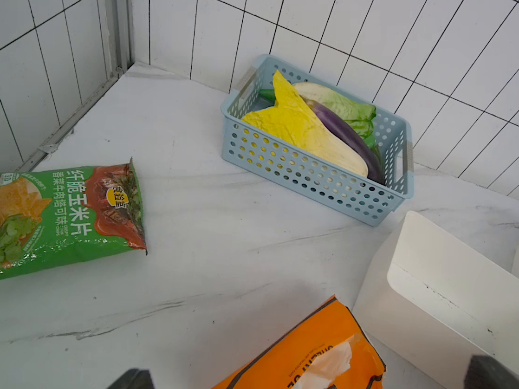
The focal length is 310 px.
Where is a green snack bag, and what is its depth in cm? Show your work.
Position in the image: (57, 217)
Edge pixels: (49, 170), (57, 265)
Apparent size = sqrt((57 - 49)^2 + (265 - 170)^2) = 95 px
Actual size: about 9.9 cm
Distance from the camera = focal length * actual size / apparent size = 310 * 9.9 / 95 = 32.3 cm
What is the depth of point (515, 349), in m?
0.407
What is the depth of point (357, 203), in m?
0.469
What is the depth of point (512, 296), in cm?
40.3
